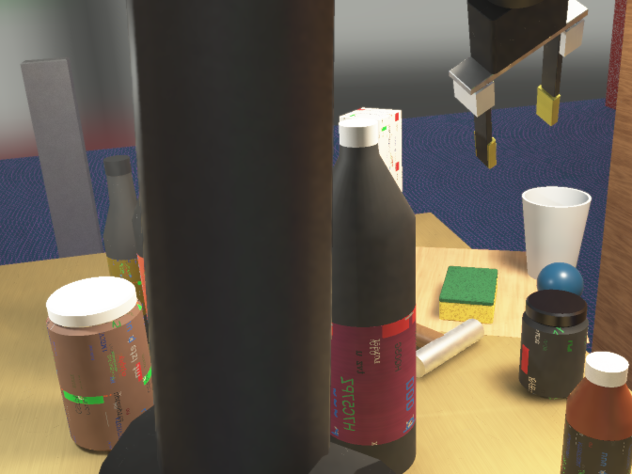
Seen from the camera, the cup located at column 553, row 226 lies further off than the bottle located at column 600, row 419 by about 0.396 m.
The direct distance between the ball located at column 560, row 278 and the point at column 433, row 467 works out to 0.349 m.
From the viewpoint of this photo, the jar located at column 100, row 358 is 0.636 m away.
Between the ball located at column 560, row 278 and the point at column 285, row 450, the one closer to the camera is the point at column 285, row 450.
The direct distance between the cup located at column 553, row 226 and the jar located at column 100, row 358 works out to 0.601 m.
